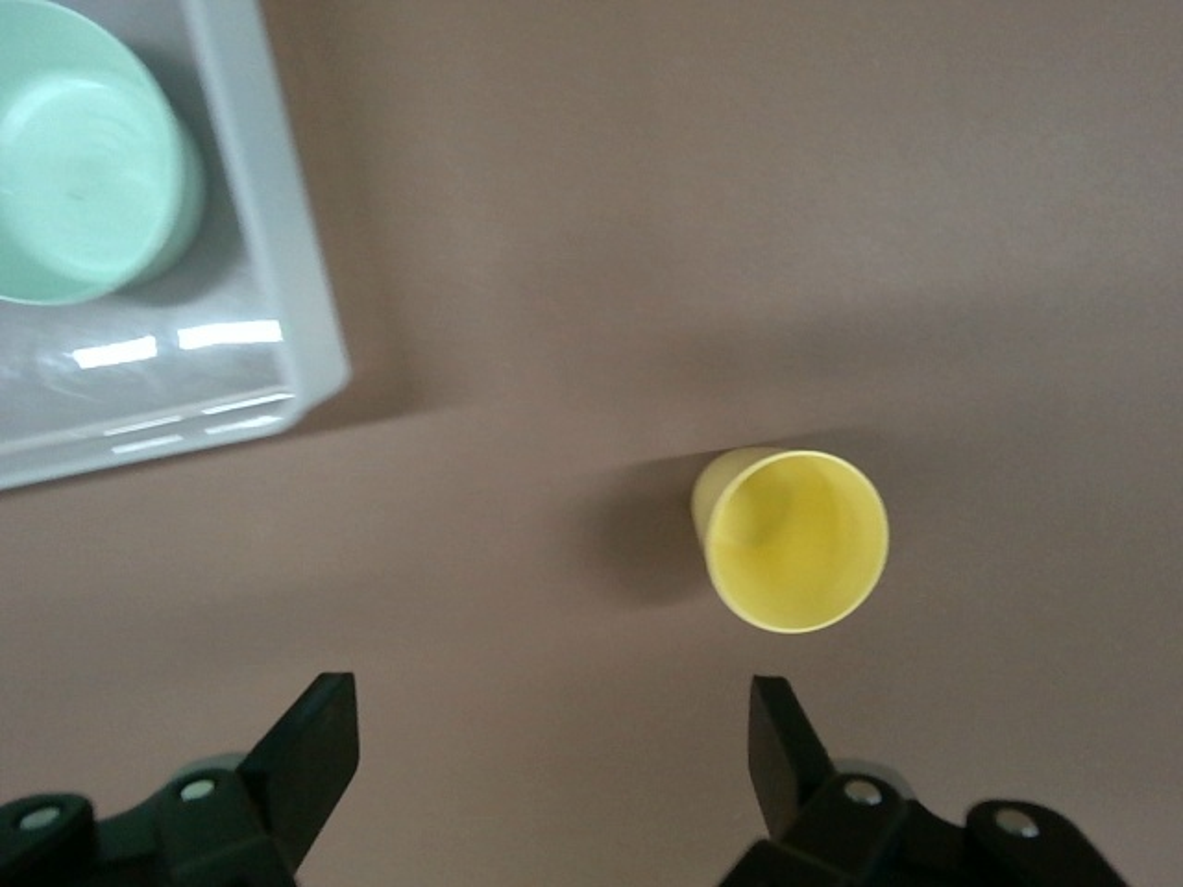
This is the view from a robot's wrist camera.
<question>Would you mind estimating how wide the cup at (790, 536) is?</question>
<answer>The true width of the cup at (790, 536) is 80 millimetres.</answer>
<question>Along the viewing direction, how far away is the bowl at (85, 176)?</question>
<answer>Seen from the camera, the bowl at (85, 176) lies at a depth of 331 millimetres.</answer>
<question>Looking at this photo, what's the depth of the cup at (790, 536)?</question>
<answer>Judging by eye, the cup at (790, 536) is 365 millimetres from the camera.</answer>
